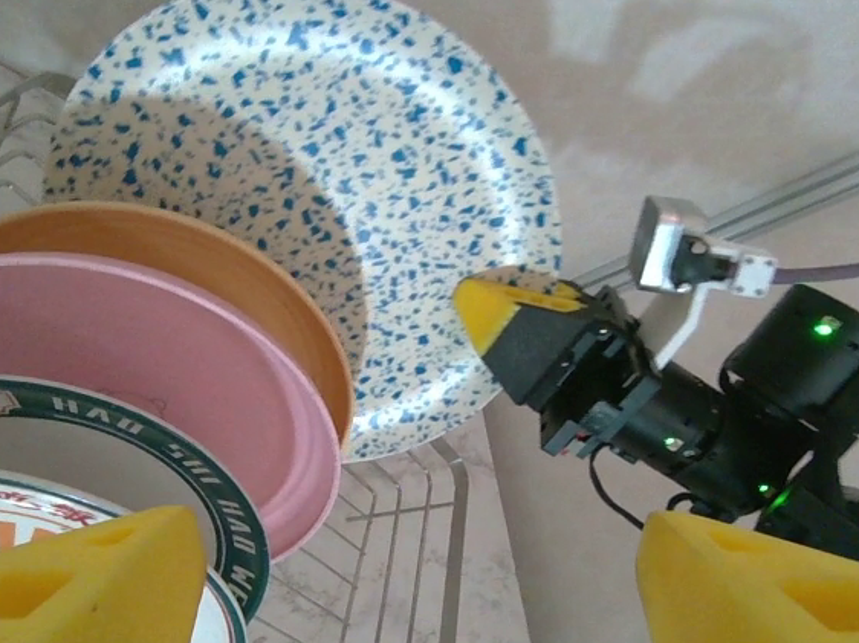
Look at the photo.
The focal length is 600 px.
Q: Taking max over x of the image's centre point and the pink plate at (123, 330), which would be picked, the object or the centre?
A: The centre
Q: Is it true that the part of the pink plate at (123, 330) is anywhere but the right half of the image?
A: Yes
Q: Moving the smooth orange plate at (175, 243) away from the photo's centre by pushing: which side is the pusher on, right or left?
A: Right
